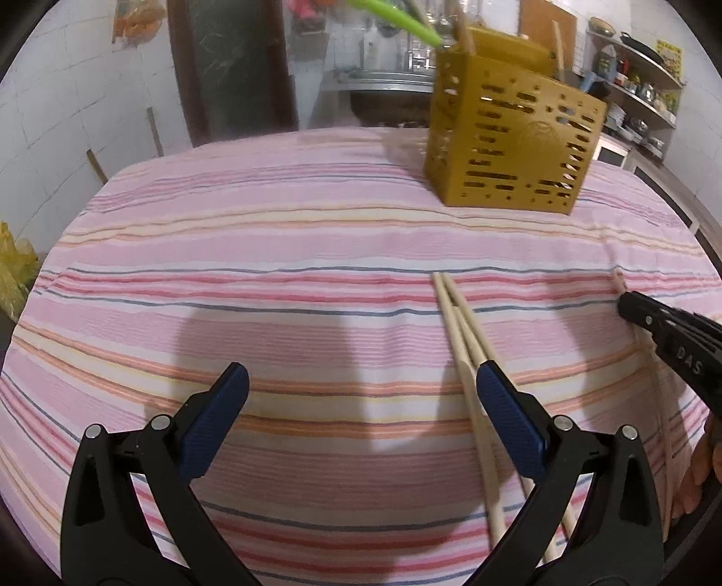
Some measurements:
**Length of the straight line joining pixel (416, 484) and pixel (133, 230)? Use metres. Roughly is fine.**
I get 0.30 m.

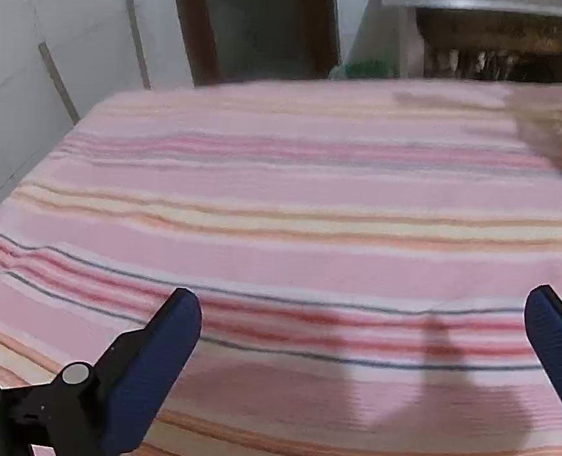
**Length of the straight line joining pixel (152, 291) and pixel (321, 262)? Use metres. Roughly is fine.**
I get 0.10 m.

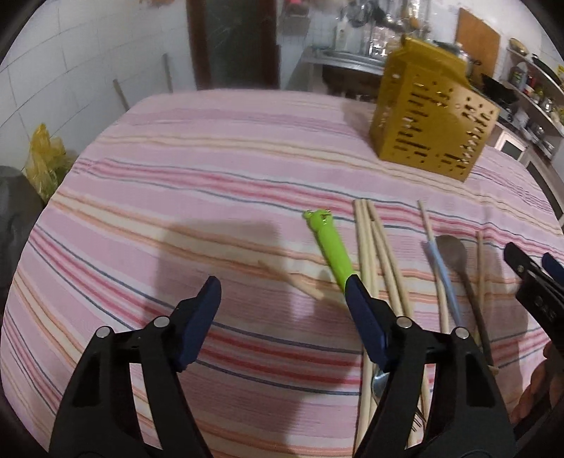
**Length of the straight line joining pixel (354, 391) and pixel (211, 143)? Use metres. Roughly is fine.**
I get 0.28 m.

